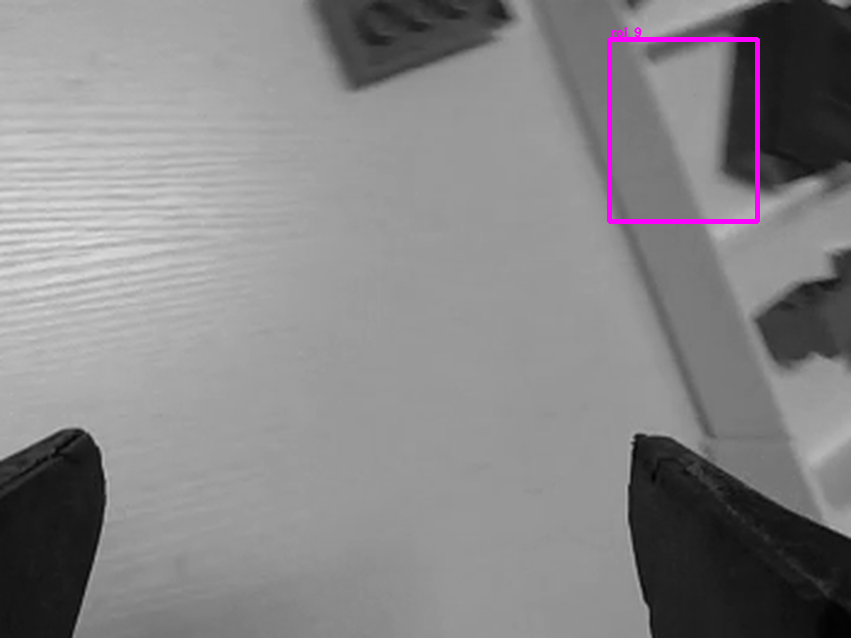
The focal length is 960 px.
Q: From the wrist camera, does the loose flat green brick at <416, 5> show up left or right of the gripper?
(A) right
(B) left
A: A
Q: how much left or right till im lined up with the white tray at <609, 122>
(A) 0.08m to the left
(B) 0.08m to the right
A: B
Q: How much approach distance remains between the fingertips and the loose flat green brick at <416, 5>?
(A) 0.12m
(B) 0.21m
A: B
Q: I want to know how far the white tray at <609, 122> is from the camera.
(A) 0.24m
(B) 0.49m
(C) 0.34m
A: C
